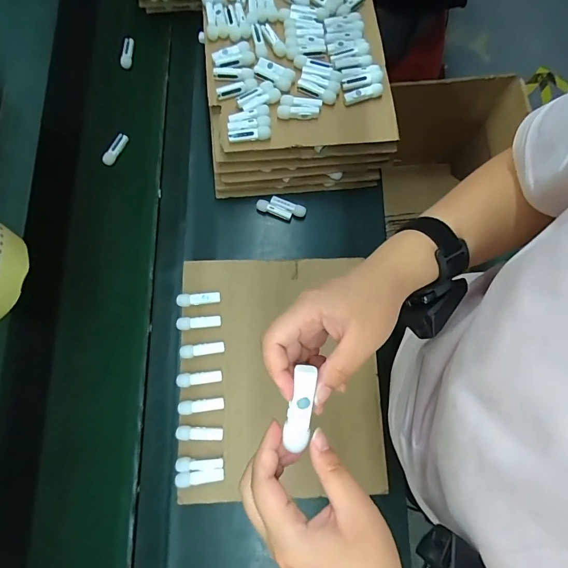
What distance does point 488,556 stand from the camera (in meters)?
0.217

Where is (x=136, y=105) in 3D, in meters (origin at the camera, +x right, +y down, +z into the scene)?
(-0.284, -0.343, 0.693)

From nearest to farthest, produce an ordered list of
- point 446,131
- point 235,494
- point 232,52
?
point 235,494 < point 232,52 < point 446,131

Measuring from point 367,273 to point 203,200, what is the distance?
44.6 cm

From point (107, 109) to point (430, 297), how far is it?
679 millimetres

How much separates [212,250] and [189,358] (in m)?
0.189

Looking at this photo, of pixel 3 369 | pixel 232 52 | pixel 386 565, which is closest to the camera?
pixel 386 565

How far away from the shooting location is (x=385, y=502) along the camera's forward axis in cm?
51.0

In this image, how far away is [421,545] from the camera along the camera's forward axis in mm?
270

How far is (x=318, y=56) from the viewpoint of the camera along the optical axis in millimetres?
591

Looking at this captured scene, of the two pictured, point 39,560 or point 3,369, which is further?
point 3,369

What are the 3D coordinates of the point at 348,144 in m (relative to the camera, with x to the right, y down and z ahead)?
(0.102, -0.222, 0.574)

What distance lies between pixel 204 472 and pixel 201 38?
71.4cm

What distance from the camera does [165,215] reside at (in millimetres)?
630

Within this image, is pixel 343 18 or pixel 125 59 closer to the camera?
pixel 343 18

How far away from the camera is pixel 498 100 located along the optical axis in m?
0.833

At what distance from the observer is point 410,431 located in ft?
1.204

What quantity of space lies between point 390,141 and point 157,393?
546 millimetres

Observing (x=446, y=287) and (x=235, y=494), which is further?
(x=235, y=494)

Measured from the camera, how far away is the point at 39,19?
0.727 meters

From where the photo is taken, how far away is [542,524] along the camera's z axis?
0.193 meters

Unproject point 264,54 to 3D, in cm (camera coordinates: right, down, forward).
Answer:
(-3.2, -37.5, 58.8)

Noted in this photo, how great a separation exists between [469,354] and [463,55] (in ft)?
5.690
